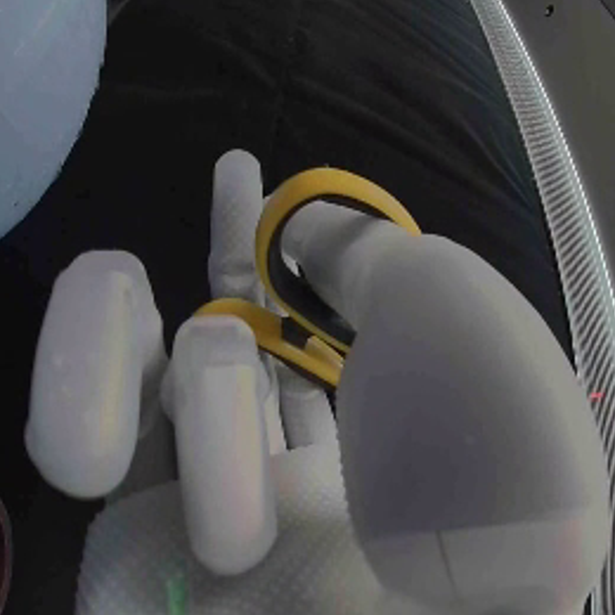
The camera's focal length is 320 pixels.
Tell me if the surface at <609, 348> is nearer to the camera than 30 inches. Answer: No
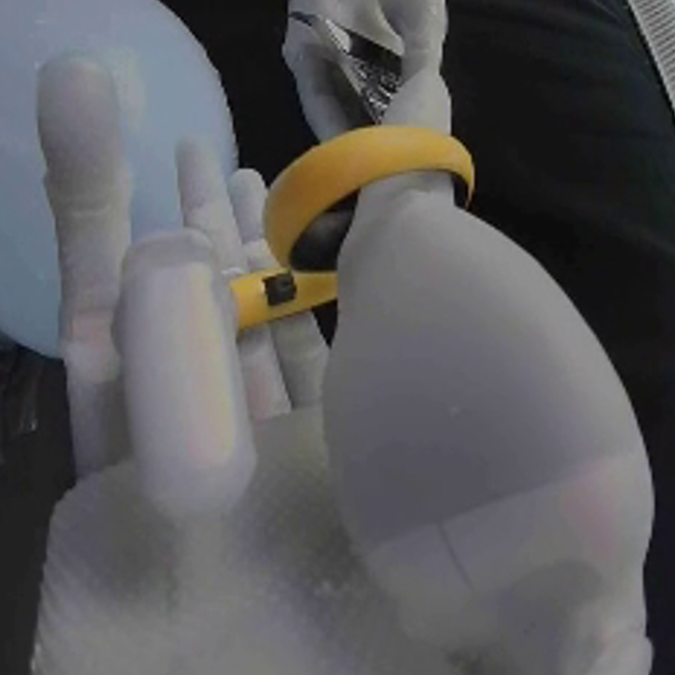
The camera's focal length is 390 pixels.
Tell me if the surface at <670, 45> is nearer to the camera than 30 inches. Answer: No
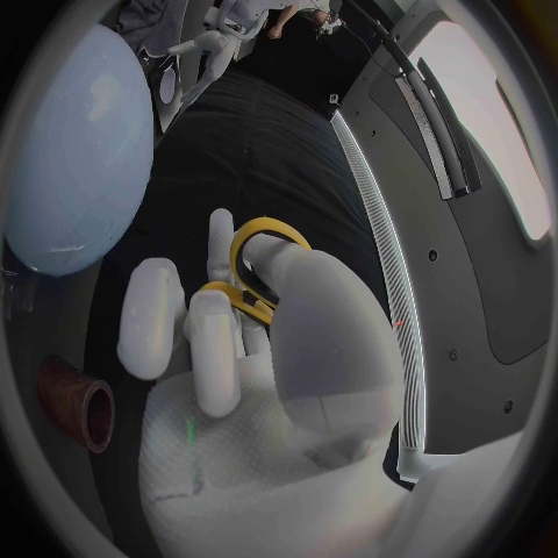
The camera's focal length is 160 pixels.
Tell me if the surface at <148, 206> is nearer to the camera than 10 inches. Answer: No
